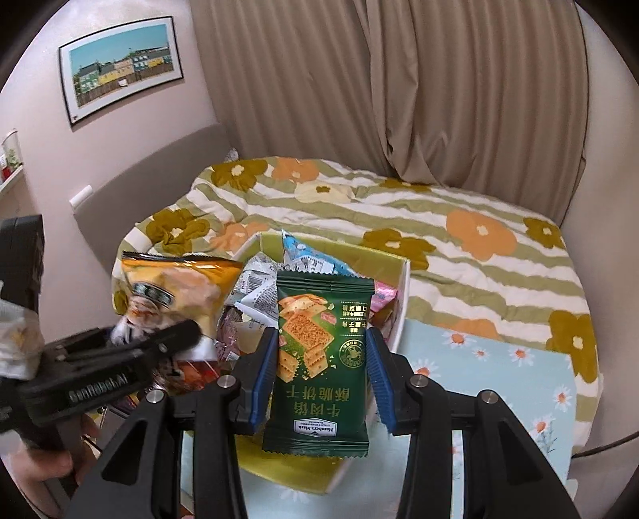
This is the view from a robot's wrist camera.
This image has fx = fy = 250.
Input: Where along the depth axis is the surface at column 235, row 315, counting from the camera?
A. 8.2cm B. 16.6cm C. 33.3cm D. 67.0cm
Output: C
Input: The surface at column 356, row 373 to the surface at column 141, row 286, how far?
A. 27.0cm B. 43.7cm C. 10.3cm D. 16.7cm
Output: D
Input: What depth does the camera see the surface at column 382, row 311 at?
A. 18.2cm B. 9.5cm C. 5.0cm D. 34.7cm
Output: D
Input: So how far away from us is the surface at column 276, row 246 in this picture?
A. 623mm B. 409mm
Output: B
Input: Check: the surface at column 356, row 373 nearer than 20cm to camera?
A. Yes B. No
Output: A
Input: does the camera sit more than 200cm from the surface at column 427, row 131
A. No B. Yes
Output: A
